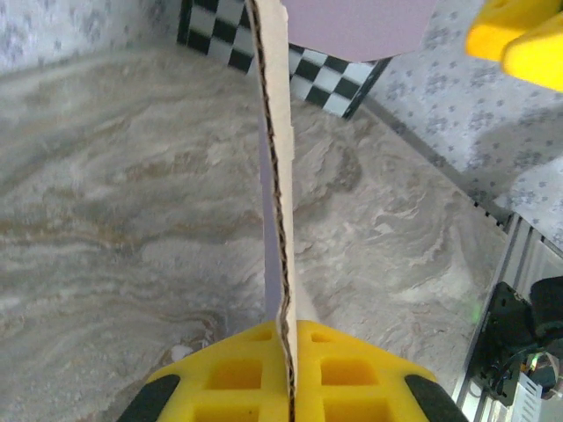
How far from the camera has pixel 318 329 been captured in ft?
0.274

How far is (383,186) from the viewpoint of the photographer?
24.55 inches

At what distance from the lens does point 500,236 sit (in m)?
0.674

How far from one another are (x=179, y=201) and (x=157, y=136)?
0.376ft

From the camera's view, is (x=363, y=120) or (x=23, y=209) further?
(x=363, y=120)

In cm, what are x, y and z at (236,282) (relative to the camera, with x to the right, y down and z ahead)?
(-6.2, 8.9, 43.0)

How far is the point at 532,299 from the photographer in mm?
465

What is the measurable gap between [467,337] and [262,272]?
0.330 metres

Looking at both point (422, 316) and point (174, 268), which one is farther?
point (422, 316)

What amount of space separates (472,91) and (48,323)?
767mm

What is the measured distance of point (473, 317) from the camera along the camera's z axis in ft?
1.766

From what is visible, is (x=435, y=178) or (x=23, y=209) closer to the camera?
(x=23, y=209)

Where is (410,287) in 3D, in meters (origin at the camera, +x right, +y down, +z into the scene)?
(0.190, 0.117, 0.525)

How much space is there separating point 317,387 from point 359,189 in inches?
21.92

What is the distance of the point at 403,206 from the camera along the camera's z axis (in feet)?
2.025

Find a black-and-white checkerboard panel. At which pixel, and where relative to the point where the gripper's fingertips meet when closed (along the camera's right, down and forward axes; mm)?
[334, 79], offset (87, -275, 532)

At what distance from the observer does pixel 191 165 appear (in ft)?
1.633

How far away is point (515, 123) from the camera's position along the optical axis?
65.2 cm
